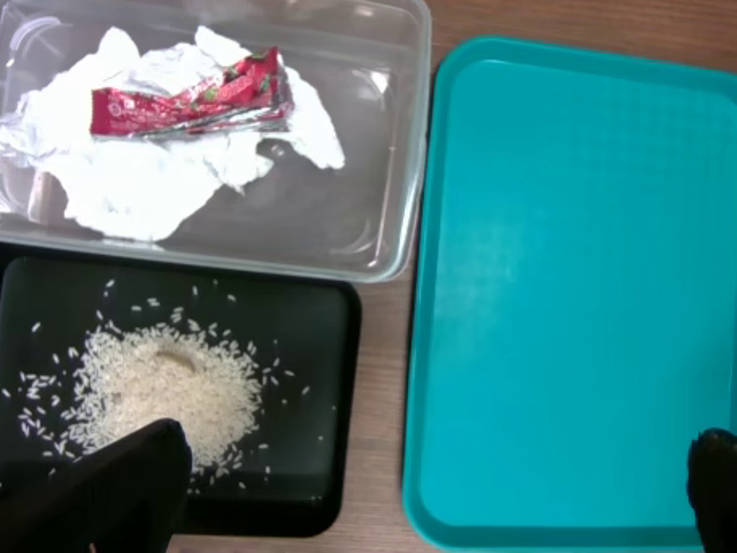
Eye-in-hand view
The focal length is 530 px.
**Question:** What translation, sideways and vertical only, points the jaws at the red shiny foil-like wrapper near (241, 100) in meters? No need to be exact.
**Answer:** Left by 0.14 meters, up by 0.01 meters.

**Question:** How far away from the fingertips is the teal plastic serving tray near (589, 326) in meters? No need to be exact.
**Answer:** 0.37 meters.

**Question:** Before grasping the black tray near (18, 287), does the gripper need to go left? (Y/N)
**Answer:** Y.

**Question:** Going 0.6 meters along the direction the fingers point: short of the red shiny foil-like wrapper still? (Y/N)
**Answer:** N.

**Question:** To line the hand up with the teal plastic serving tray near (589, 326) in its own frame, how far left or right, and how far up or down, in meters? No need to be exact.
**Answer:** Right by 0.12 meters, down by 0.17 meters.

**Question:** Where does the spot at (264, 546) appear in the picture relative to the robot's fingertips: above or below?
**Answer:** Below.

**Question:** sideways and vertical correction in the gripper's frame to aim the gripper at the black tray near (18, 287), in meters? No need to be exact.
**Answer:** Left by 0.31 meters, down by 0.11 meters.

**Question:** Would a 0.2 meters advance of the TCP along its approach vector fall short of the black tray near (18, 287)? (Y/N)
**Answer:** Y.

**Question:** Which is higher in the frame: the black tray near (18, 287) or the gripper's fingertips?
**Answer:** The black tray near (18, 287).

